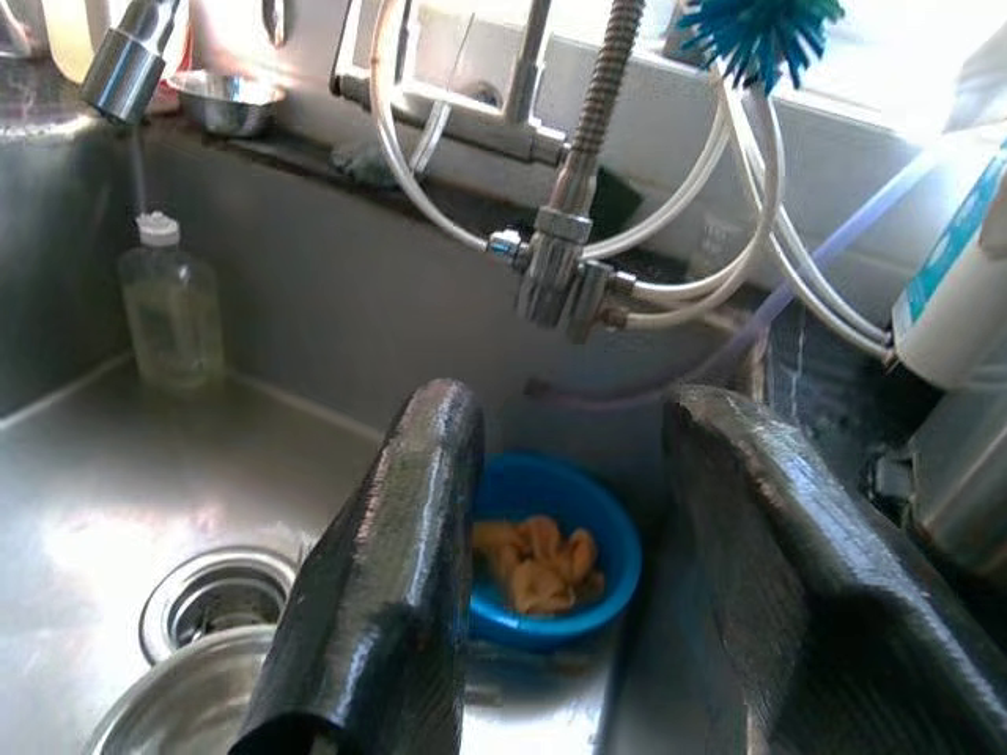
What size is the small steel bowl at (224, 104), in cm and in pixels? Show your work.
True span: about 7.2 cm
Opposite edges: (179, 98), (272, 111)
Span in pixels = sqrt((272 - 179)^2 + (111 - 98)^2) = 94 px
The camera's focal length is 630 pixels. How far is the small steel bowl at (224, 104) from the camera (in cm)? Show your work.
Distance from the camera = focal length * true span / span in pixels = 630 * 7.2 / 94 = 48.3 cm
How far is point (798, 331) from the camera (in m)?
0.401
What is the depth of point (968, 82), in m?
0.360
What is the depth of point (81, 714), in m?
0.367
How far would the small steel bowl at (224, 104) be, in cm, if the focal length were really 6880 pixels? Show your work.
Distance from the camera = focal length * true span / span in pixels = 6880 * 7.2 / 94 = 527.0 cm
